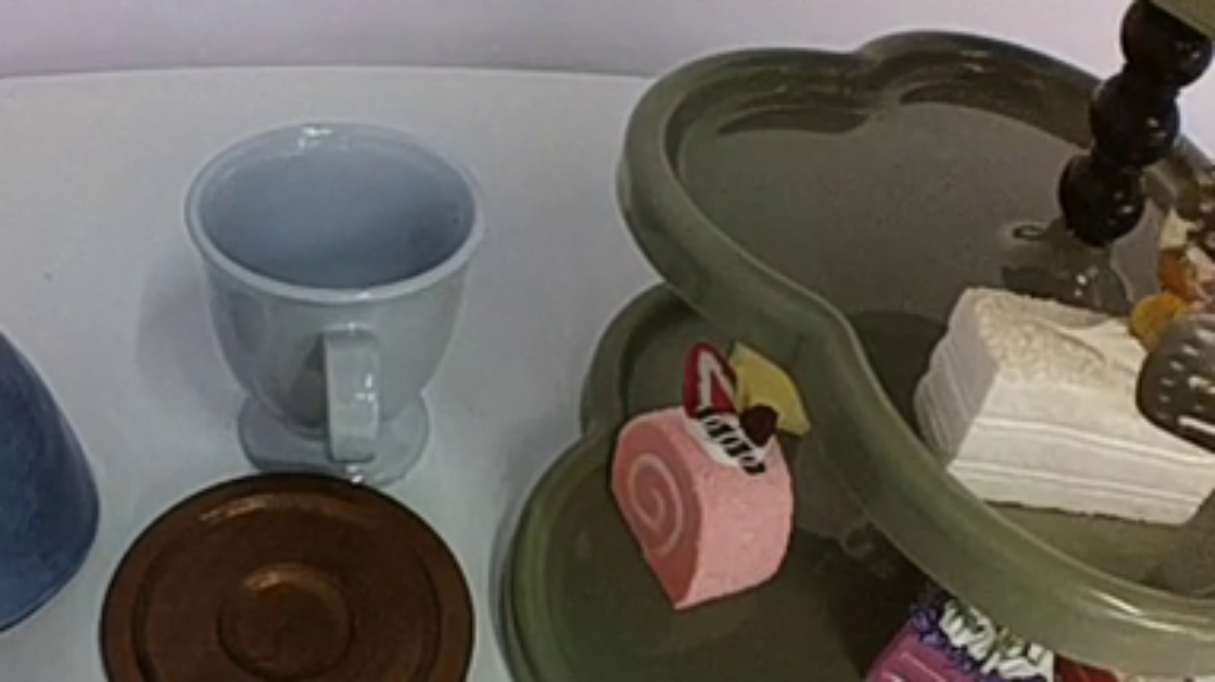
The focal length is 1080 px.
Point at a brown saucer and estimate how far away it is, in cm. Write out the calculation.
Position in the image: (287, 620)
Opposite edges: (103, 640), (471, 640)
Apparent span = 471 - 103 = 368 px
Real span: about 10.7 cm
Distance = focal length * real span / apparent span = 1080 * 10.7 / 368 = 31.4 cm
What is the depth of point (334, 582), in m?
0.322
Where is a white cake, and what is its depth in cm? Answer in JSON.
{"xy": [1029, 394], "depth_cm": 18.2}
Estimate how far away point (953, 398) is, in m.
0.193
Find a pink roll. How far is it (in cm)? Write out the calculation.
Position in the image: (702, 490)
Opposite edges: (677, 411), (737, 591)
Apparent span = sqrt((737 - 677)^2 + (591 - 411)^2) = 190 px
Real span: about 5.9 cm
Distance = focal length * real span / apparent span = 1080 * 5.9 / 190 = 33.5 cm
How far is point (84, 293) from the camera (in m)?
0.407
